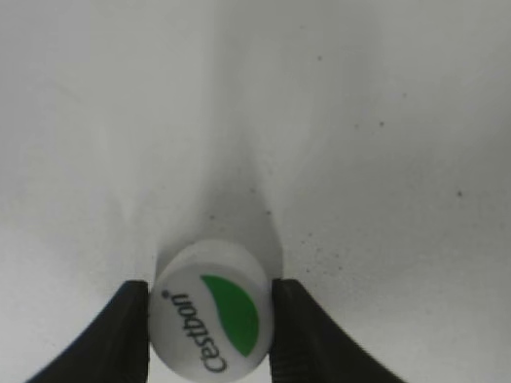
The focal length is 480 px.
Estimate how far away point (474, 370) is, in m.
0.125
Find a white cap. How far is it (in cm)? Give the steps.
Pixel: (211, 325)
Opposite edges: (149, 311), (272, 311)
Span in pixels = 272 - 149 = 123 px
Physical span ~ 2.8 cm
Distance = focal length * physical span / span in pixels = 480 * 2.8 / 123 = 10.9 cm
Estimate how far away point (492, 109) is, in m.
0.106
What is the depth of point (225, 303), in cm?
10.8
